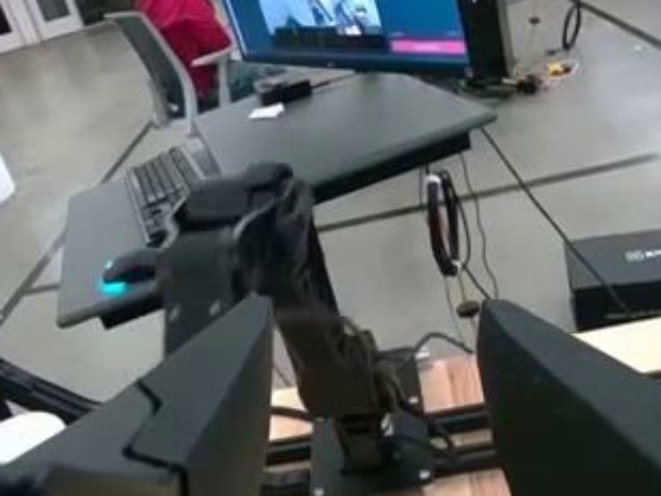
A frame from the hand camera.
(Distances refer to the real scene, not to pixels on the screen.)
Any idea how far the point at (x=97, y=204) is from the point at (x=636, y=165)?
About 7.8 feet

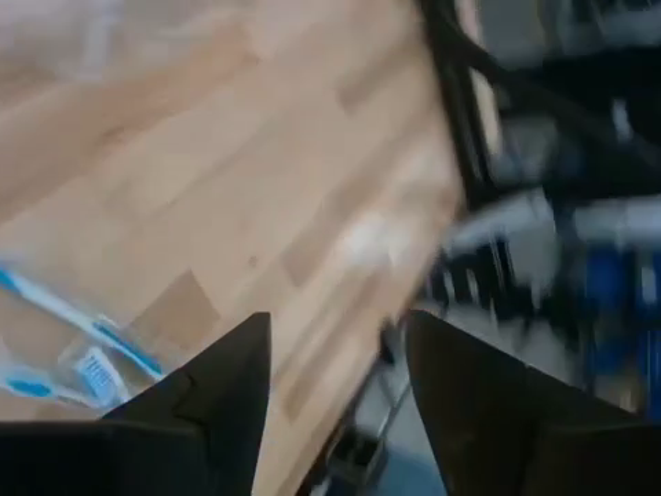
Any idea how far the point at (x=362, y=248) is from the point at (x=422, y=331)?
About 1.2 feet

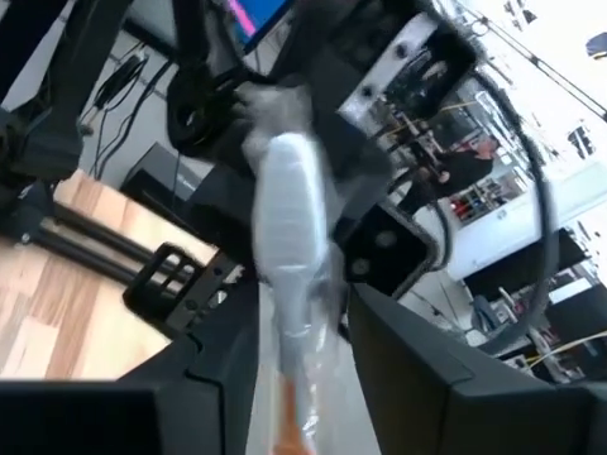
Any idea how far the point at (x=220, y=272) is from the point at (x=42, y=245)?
About 1.5 feet

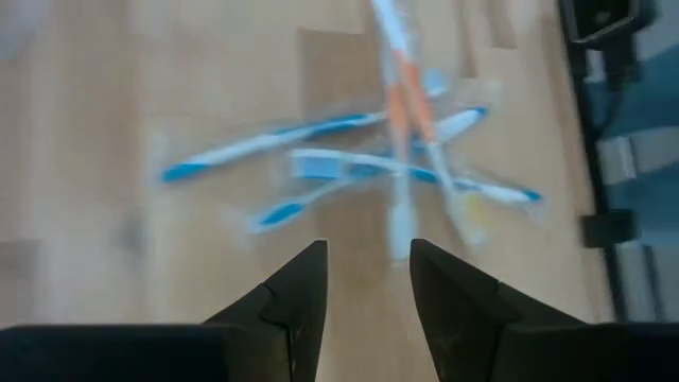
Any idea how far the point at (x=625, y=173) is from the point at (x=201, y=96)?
About 1.1 feet

